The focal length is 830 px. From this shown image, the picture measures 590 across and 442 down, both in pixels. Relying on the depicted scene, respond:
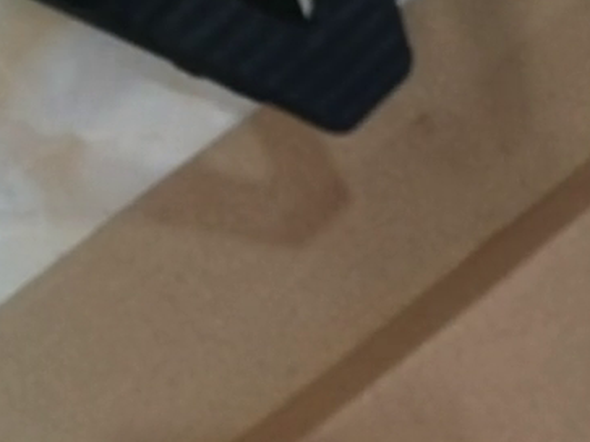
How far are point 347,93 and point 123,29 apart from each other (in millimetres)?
29

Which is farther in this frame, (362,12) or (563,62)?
(563,62)

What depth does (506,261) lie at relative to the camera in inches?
4.48

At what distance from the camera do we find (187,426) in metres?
0.148

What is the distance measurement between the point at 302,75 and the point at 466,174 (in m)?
0.062

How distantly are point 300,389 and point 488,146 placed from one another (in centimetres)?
5.8

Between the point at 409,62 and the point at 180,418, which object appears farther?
the point at 180,418

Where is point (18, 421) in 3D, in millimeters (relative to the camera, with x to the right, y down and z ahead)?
(-51, 37, 148)

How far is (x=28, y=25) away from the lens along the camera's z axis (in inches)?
6.32

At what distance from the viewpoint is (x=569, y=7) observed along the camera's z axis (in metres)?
0.160

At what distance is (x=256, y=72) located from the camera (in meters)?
0.099

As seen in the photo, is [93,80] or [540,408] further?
[93,80]

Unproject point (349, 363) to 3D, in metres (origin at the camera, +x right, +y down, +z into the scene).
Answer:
(0.009, 0.024, 0.138)

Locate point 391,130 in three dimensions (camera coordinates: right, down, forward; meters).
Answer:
(0.018, -0.017, 0.157)

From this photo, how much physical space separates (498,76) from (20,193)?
3.76 inches

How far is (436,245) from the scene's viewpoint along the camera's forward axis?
0.153 m

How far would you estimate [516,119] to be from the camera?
0.513 feet

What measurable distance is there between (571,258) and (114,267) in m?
0.085

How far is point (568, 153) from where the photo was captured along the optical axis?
155 millimetres

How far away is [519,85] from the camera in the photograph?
6.21 inches

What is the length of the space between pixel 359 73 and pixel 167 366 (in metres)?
0.071
